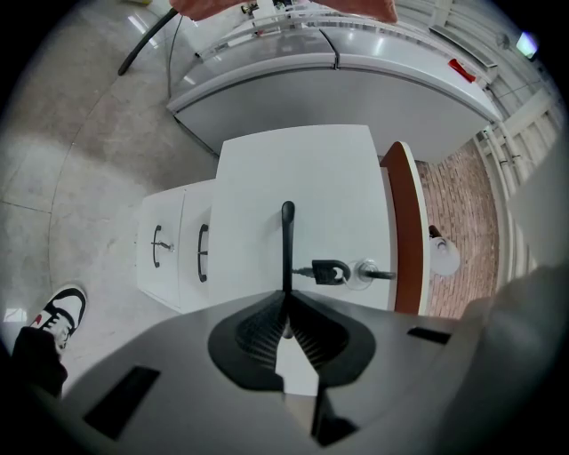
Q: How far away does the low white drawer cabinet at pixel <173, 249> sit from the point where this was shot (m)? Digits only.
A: 0.286
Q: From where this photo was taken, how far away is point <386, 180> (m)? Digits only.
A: 0.204
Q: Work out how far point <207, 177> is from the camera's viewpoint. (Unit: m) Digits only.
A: 0.685
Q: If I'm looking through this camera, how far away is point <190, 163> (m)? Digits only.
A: 0.560
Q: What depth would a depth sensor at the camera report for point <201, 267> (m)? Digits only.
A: 0.255
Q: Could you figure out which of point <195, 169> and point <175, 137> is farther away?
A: point <195, 169>
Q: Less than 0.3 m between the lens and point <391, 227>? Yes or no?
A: Yes.
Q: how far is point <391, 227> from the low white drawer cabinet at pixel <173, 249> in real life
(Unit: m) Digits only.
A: 0.477
